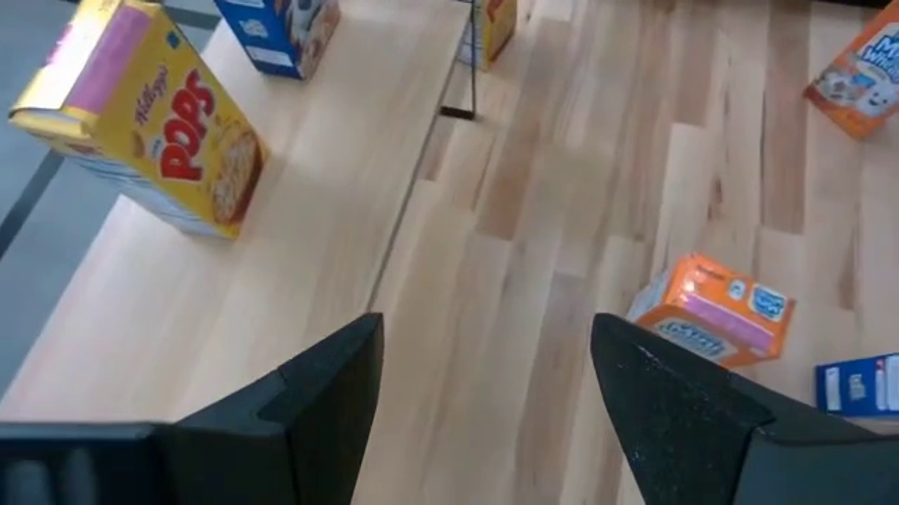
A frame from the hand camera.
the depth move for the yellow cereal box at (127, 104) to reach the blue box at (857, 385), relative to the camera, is farther
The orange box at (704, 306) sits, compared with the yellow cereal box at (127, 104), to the right in the photo.
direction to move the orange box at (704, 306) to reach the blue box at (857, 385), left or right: right
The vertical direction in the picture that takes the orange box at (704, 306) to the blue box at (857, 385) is down.
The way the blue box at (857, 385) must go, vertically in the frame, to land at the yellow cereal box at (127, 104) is up.
